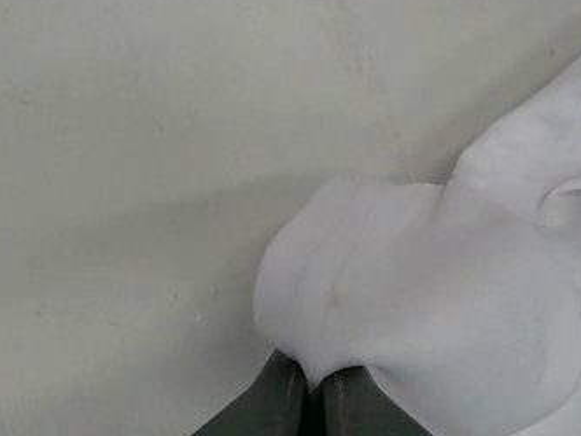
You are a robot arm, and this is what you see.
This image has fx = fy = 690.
Let me check the distance from the surface at (x=193, y=289) to the surface at (x=16, y=272). (Unit: mm)

70 millimetres

is the surface at (x=105, y=219) closer than 400 millimetres to the camera
Return a boolean.

true

Say how far the surface at (x=448, y=172) is from the surface at (x=105, y=219). (Unit: mm)

146 millimetres

Which lies at the greater depth: the surface at (x=158, y=216) or the surface at (x=499, y=300)?

the surface at (x=158, y=216)

The surface at (x=377, y=410) or the surface at (x=193, y=289), farther from camera?

the surface at (x=193, y=289)

Let me know the depth of the surface at (x=16, y=272). (Unit: mm)

276 millimetres

